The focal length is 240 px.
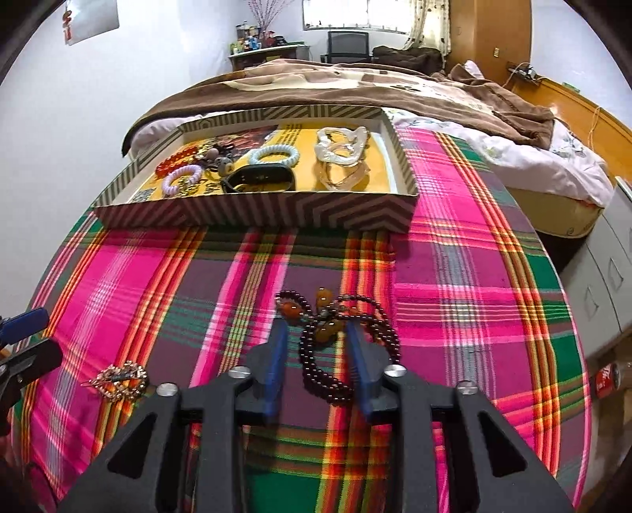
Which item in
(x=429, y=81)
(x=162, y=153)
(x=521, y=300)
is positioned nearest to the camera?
(x=521, y=300)

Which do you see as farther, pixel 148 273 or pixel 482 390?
pixel 148 273

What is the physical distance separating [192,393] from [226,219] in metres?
0.138

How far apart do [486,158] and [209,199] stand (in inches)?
24.77

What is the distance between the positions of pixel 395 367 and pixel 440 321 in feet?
0.212

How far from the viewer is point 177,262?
16.7 centimetres

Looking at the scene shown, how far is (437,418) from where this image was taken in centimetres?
6.3

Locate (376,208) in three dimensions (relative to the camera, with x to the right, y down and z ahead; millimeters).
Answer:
(41, -37, 155)

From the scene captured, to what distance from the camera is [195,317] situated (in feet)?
0.451

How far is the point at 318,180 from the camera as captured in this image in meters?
0.215

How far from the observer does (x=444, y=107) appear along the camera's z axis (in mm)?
639

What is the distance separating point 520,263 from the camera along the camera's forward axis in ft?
0.483

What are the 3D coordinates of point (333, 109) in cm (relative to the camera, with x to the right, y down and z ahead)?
(2.8, -22.2, 29.5)

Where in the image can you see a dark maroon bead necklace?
(316, 355)

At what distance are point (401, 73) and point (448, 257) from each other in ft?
5.781

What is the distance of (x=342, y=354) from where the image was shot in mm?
120

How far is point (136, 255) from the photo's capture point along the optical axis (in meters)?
0.176

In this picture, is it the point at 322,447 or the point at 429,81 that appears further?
the point at 429,81
